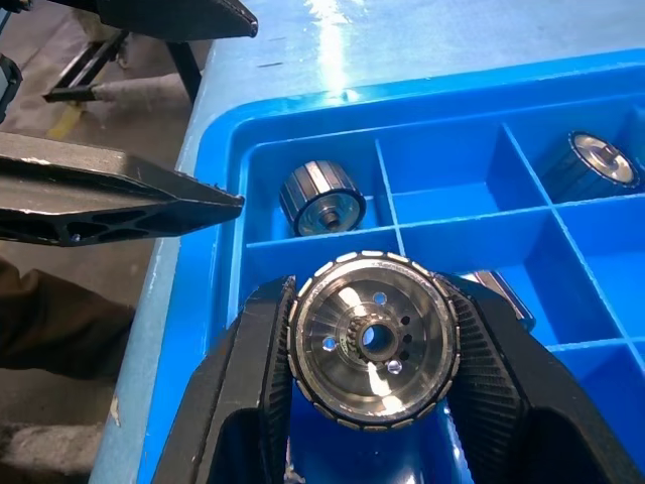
> What is the direct line distance between pixel column 196, row 269 and the ribbed metal roller located at column 371, row 337? Use a full sentence.
Measured in 3D, the distance from pixel column 196, row 269 to the ribbed metal roller located at column 371, row 337 is 67 mm.
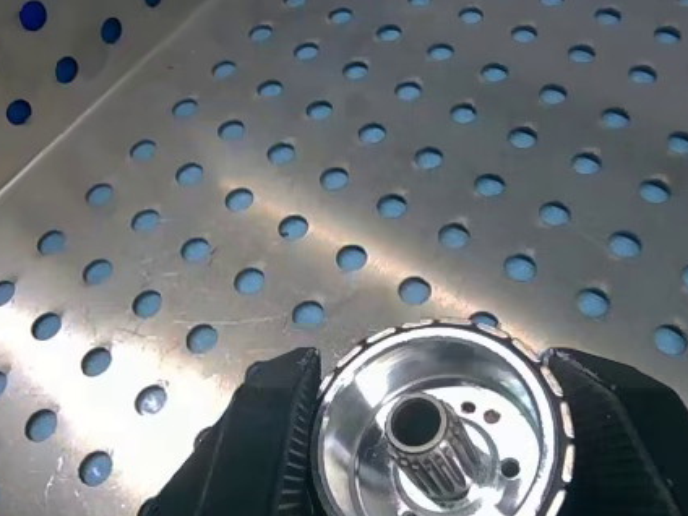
> What is the direct line distance between the metal roller located at column 437, row 460 and pixel column 477, row 109? Use a full sentence.
Measured in 3D, the distance from the metal roller located at column 437, row 460 to pixel column 477, row 109 is 103 mm.
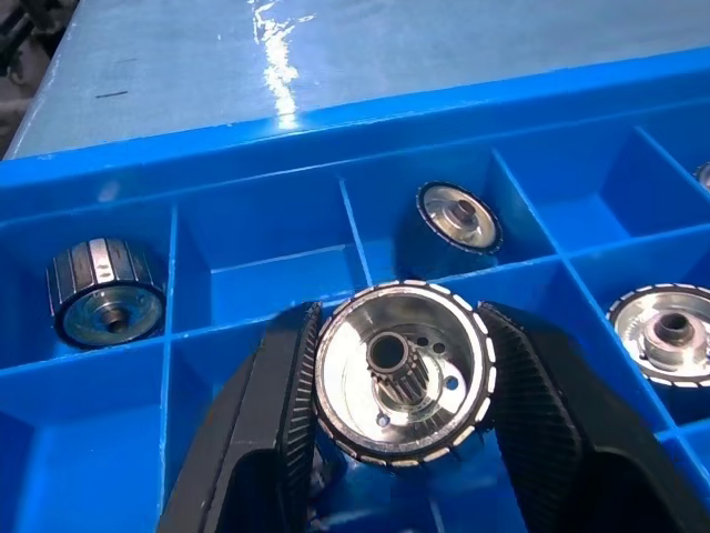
> What is the direct line distance between the shiny toothed roller located at column 402, row 372 and pixel column 321, row 416? Use a full sentence.
Measured in 3D, the distance from the shiny toothed roller located at column 402, row 372 to pixel column 321, row 416 is 17 mm.
